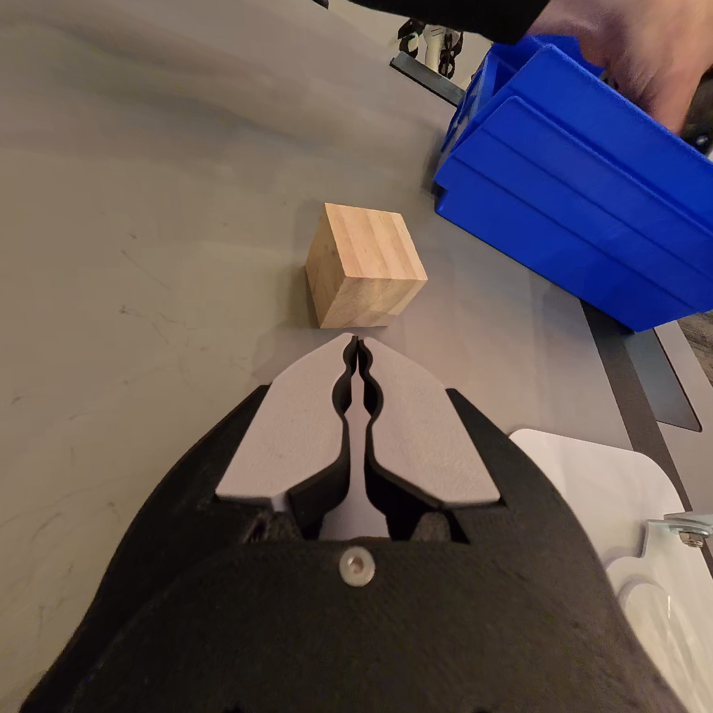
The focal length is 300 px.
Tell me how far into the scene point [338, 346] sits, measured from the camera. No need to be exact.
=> In this image, the depth of point [338, 346] is roughly 12 cm.
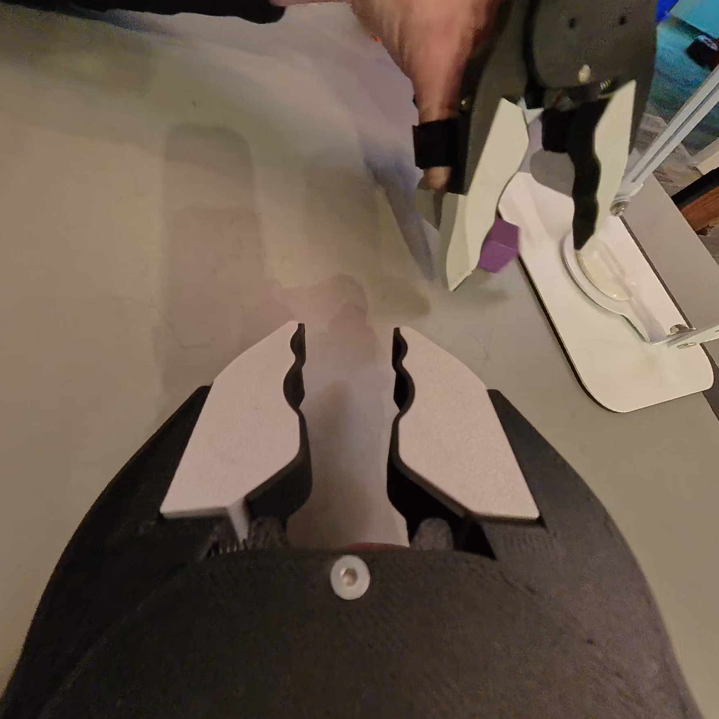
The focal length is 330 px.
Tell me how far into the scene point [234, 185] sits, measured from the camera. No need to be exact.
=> In this image, the depth of point [234, 185] is roughly 19 cm.
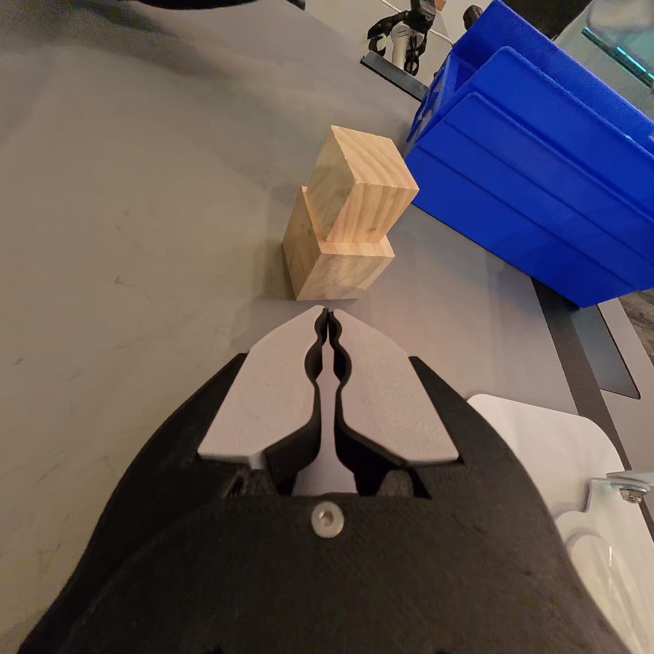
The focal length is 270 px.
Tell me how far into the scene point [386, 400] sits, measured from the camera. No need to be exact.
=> In this image, the depth of point [386, 400] is roughly 8 cm.
